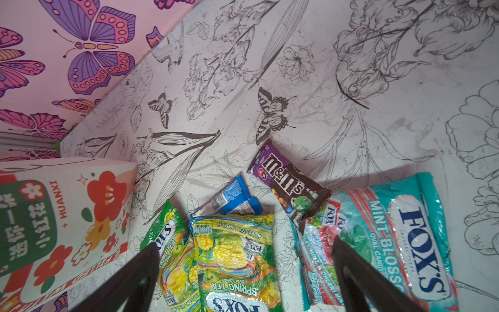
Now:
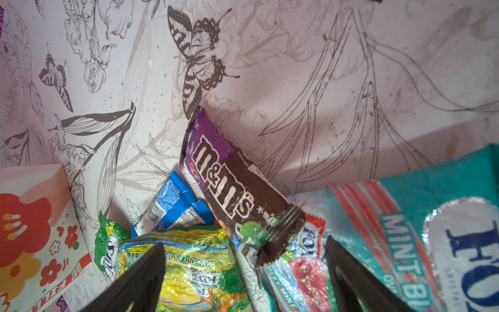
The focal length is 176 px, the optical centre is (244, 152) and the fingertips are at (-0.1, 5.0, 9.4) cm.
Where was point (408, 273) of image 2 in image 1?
[382, 232]
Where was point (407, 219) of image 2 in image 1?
[381, 203]
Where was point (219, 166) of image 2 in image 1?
[282, 168]
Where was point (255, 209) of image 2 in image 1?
[305, 189]
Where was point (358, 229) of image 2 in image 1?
[357, 208]
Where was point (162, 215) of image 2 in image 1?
[223, 204]
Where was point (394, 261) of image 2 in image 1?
[375, 225]
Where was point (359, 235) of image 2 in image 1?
[358, 211]
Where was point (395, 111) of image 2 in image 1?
[376, 156]
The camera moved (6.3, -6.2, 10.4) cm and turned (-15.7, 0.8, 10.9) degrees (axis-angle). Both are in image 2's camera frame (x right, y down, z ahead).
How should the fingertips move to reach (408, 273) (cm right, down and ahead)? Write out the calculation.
Same point in image 1: (382, 232)
Lens distortion: small
Without the rotation = (382, 232) rotated by (15.7, -0.8, -10.9) degrees = (377, 154)
Disparity in y = 154 - 273 = -119 px
Pixels from centre = 154 - 152 = 2 px
Depth = (focal length * move down - pixels from centre * move ahead) / disparity = (176 * (-6.2) - 2 * 10.4) / (-119) = (-1091.2 - 20.8) / (-119) = -1112 / (-119) = 9.3 cm
Right of the camera ~ 8.7 cm
Down from the camera ~ 6.0 cm
From the fingertips = (right, down, depth) - fingertips = (8.7, 6.0, 9.3) - (-0.1, 5.0, 9.4) = (8.8, 1.0, -0.1) cm
Would the fingertips close on that exact spot? no
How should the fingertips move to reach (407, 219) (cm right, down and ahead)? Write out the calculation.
Same point in image 1: (381, 203)
Lens distortion: small
Without the rotation = (381, 203) rotated by (15.7, -0.8, -10.9) degrees = (377, 128)
Disparity in y = 128 - 219 = -91 px
Pixels from centre = 128 - 152 = -24 px
Depth = (focal length * move down - pixels from centre * move ahead) / disparity = (176 * (-6.2) - (-24) * 10.4) / (-91) = (-1091.2 - (-249.6)) / (-91) = -841.6 / (-91) = 9.2 cm
Right of the camera ~ 8.5 cm
Down from the camera ~ 3.3 cm
From the fingertips = (right, down, depth) - fingertips = (8.5, 3.3, 9.2) - (-0.1, 5.0, 9.4) = (8.6, -1.7, -0.2) cm
Would the fingertips close on that exact spot? no
